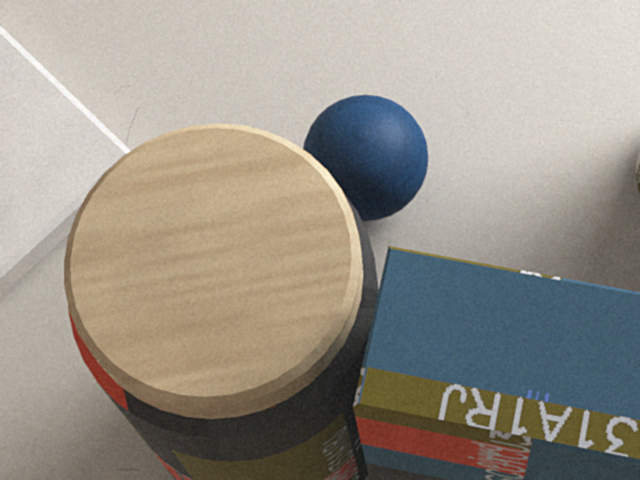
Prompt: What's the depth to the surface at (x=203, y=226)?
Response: 15.0 inches

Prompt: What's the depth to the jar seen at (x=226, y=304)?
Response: 14.8 inches

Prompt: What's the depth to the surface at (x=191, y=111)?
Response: 21.8 inches

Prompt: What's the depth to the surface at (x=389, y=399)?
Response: 13.3 inches

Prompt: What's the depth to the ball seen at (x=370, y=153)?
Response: 19.8 inches

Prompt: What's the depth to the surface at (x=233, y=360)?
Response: 14.6 inches

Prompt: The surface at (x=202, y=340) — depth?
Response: 14.7 inches

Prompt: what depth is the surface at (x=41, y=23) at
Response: 22.4 inches

